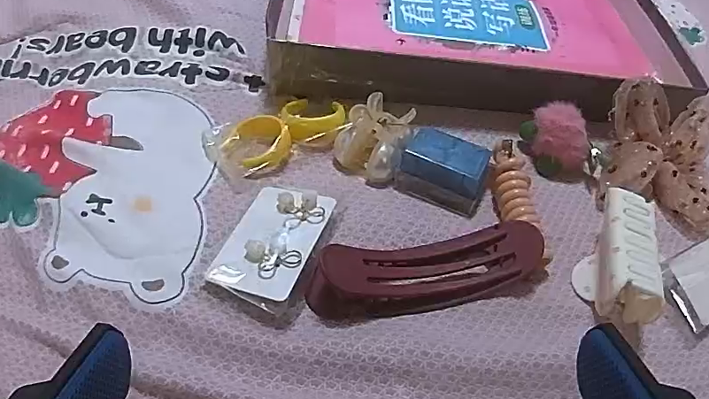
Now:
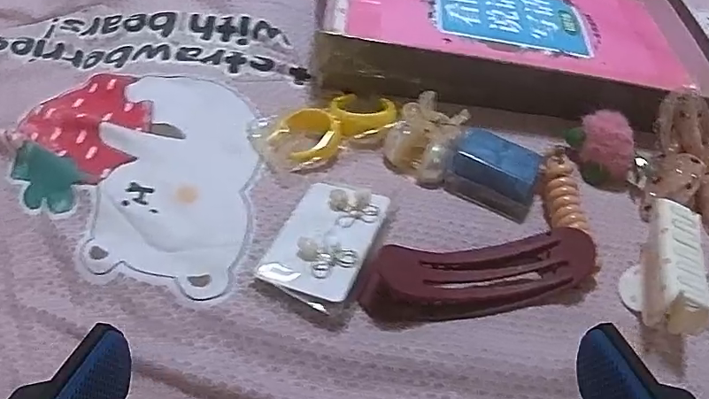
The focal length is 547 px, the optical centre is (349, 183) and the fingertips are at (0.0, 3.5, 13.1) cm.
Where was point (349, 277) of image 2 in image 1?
[293, 277]
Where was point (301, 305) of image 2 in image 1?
[248, 305]
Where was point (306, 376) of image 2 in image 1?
[255, 373]
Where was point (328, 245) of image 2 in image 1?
[275, 246]
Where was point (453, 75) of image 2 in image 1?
[407, 76]
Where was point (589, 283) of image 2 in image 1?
[539, 275]
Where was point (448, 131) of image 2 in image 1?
[396, 131]
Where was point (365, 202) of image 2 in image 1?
[311, 203]
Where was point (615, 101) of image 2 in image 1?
[572, 93]
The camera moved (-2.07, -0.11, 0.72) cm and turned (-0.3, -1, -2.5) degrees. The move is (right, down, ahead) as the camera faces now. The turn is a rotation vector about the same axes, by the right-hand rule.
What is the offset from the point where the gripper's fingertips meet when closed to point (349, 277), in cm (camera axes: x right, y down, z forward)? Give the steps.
Same point in image 1: (293, 277)
Lens distortion: small
With the camera's turn undone = (293, 277) rotated by (0.3, 1, 2.5) degrees = (299, 272)
Parallax in x = 299 - 349 = -50 px
Pixels from centre = 299 - 349 = -50 px
Depth = (focal length · move right - pixels from centre · move ahead) / parallax = (547 · (-2.07) - (-50) · 0.72) / (-50) = (-1132.29 - (-36)) / (-50) = -1096.29 / (-50) = 21.9 cm
Right of the camera = (x - centre x) · depth / focal length = (349 - 349) · 21.9 / 547 = 0.0 cm
Down from the camera = (y - centre y) · depth / focal length = (277 - 183) · 21.9 / 547 = 3.8 cm
From the fingertips = (right, down, depth) - fingertips = (0.0, 3.8, 21.9) - (0.0, 3.5, 13.1) = (0.0, 0.3, 8.8) cm
Would closing now pinch that exact spot? no
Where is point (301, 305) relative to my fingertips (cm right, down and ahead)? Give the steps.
Same point in image 1: (248, 305)
Lens distortion: small
With the camera's turn undone = (248, 305) rotated by (0.3, 1, 2.5) degrees = (253, 297)
Parallax in x = 253 - 301 = -48 px
Pixels from centre = 253 - 349 = -96 px
Depth = (focal length · move right - pixels from centre · move ahead) / parallax = (547 · (-2.07) - (-96) · 0.72) / (-48) = (-1132.29 - (-69.12)) / (-48) = -1063.17 / (-48) = 22.1 cm
Right of the camera ≈ -2.0 cm
Down from the camera ≈ 5.1 cm
From the fingertips = (right, down, depth) - fingertips = (-2.0, 5.1, 22.1) - (0.0, 3.5, 13.1) = (-2.0, 1.6, 9.0) cm
Would closing now pinch that exact spot? no
